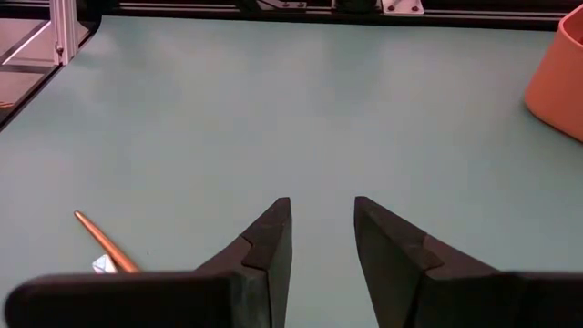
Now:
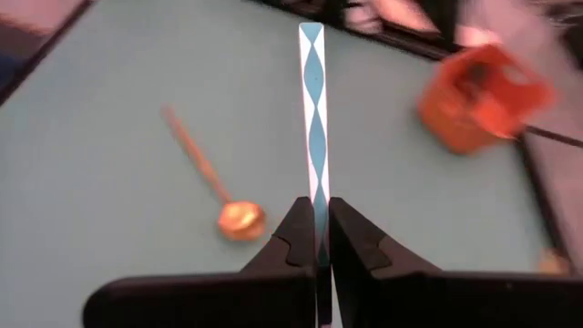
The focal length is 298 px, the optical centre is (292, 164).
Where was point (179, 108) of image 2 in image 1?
[138, 185]
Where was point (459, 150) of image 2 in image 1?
out of view
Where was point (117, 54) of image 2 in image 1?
[67, 128]
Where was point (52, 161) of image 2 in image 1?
out of view
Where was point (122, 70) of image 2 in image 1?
[70, 148]
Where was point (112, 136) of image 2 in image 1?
[38, 246]
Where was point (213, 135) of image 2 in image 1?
[184, 216]
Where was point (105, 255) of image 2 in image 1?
out of view
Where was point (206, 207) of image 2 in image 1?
out of view
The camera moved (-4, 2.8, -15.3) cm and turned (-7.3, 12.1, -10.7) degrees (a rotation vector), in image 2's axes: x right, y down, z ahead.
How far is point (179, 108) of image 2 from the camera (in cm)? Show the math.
Same point in image 1: (138, 185)
Lens distortion: small
Without the rotation = (138, 185) rotated by (7.3, -12.1, 10.7) degrees = (48, 107)
Shift in x = 48 - 179 = -131 px
Pixels from centre = 48 - 292 = -244 px
Depth = (focal length * move right - pixels from centre * move ahead) / shift = (298 * (-4) - (-244) * (-15.3)) / (-131) = (-1192 - 3733.2) / (-131) = -4925.2 / (-131) = 37.6 cm
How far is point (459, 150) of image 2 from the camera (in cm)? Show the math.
Same point in image 1: out of view, so can't triangulate
Depth ≈ 45.7 cm
